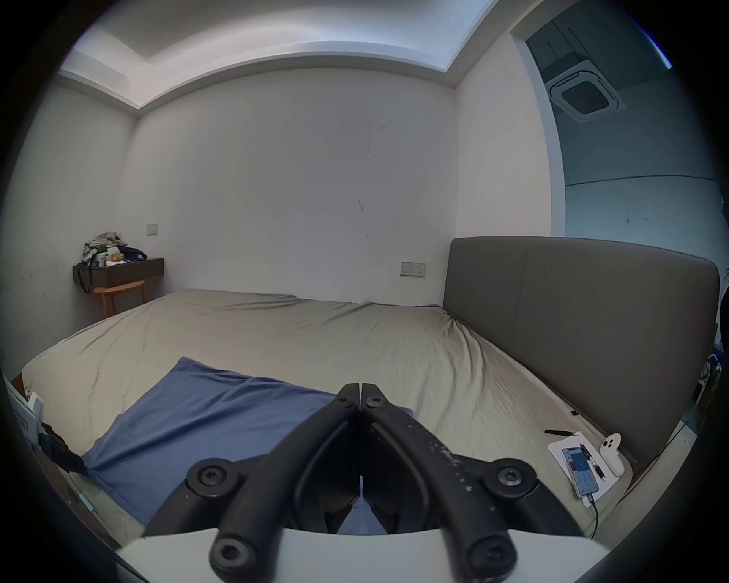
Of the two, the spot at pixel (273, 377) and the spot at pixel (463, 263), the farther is the spot at pixel (463, 263).
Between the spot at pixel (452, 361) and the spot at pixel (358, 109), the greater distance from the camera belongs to the spot at pixel (358, 109).
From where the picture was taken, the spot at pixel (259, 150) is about 119.1 cm away.
